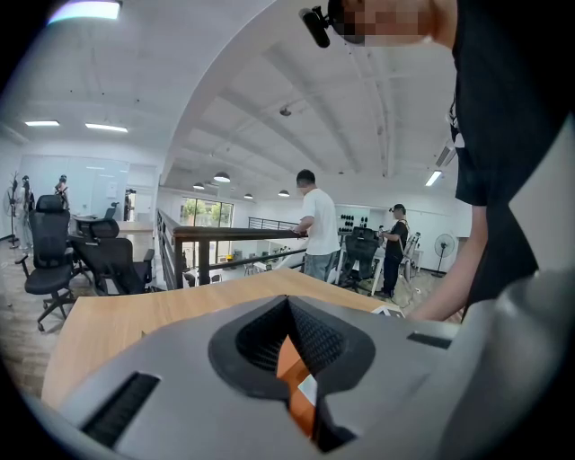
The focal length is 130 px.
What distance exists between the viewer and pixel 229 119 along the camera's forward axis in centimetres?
296.0

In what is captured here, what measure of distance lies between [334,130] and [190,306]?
4292 millimetres

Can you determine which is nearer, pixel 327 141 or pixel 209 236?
pixel 209 236

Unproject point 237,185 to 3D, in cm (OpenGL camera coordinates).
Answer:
(-260.5, 232.6, -665.5)

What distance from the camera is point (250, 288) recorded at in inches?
25.69

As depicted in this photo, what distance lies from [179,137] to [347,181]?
608.6cm

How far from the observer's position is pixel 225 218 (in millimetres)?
6485

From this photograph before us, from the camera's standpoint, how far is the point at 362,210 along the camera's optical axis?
6267mm

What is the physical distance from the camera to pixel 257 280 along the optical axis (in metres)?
0.759

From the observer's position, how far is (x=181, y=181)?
533.6 centimetres

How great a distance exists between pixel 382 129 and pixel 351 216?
4.718 m

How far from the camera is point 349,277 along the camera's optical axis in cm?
220.3

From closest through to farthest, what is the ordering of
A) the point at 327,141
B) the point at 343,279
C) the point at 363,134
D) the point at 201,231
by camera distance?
the point at 201,231
the point at 343,279
the point at 363,134
the point at 327,141

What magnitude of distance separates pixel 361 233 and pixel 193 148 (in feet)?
19.311

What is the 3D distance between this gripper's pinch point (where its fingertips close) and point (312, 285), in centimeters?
75.1

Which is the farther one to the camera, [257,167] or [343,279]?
[257,167]

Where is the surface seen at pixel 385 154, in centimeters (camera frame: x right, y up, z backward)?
(289.4, 224.0, -316.6)

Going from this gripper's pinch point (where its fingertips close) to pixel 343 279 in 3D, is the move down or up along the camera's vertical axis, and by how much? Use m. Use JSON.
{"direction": "down", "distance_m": 0.908}

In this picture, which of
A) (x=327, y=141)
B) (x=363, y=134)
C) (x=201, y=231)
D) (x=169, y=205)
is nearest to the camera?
(x=201, y=231)

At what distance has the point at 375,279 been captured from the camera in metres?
2.322

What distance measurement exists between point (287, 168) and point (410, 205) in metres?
5.452

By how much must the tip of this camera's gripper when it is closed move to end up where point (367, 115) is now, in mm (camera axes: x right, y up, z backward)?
(1804, 2643, -2132)

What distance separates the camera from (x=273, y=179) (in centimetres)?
678.4

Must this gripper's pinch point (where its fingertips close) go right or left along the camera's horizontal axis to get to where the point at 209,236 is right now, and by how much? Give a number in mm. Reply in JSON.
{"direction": "left", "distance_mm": 462}

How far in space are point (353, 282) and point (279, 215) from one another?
5221mm

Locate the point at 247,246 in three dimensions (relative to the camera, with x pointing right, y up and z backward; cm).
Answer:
(-230.1, -96.2, -758.0)

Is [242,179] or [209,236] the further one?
[242,179]
